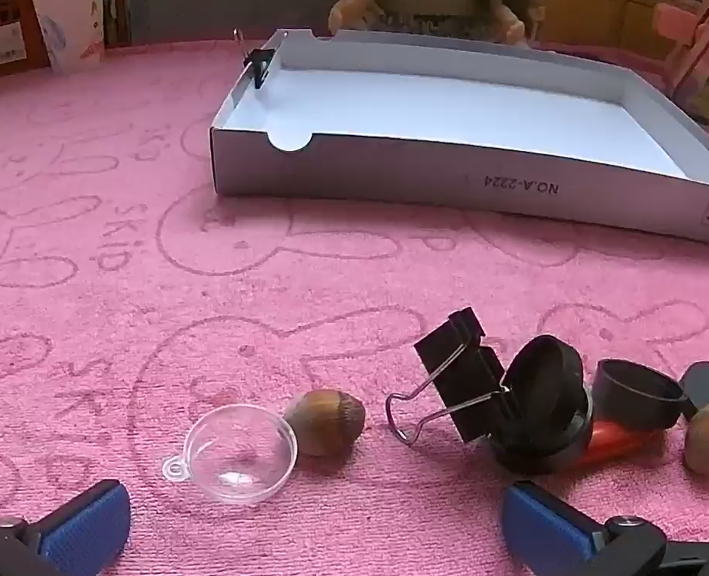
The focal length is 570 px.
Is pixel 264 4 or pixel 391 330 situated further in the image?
pixel 264 4

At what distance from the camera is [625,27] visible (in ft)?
1.89

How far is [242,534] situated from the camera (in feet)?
0.47

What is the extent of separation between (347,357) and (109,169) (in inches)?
7.80

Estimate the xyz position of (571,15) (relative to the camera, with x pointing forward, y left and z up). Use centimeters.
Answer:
(57.1, -24.9, 31.6)

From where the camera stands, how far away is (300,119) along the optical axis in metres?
0.35

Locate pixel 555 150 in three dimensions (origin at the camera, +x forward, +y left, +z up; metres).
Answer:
(0.348, -0.129, 0.091)

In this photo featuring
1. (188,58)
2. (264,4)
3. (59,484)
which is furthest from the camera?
(264,4)

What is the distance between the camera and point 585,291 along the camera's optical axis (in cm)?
23.5

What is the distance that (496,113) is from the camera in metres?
0.39

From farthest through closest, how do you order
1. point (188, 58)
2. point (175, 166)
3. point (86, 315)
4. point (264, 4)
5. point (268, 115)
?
point (264, 4) → point (188, 58) → point (268, 115) → point (175, 166) → point (86, 315)

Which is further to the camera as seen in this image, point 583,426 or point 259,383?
point 259,383

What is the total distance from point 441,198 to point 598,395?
0.13m

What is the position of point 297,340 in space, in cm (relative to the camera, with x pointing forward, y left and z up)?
(20.1, 2.0, -1.8)

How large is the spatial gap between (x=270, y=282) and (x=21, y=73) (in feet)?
1.55

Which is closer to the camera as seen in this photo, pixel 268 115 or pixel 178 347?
pixel 178 347

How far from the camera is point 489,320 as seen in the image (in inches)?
8.46

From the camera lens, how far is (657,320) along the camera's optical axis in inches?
8.80

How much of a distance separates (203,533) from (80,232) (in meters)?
0.17

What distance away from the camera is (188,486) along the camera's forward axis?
0.499 feet

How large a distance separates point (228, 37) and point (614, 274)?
1.524 feet

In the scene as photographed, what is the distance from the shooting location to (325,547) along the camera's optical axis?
0.14 m

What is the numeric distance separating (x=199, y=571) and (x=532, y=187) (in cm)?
22.0
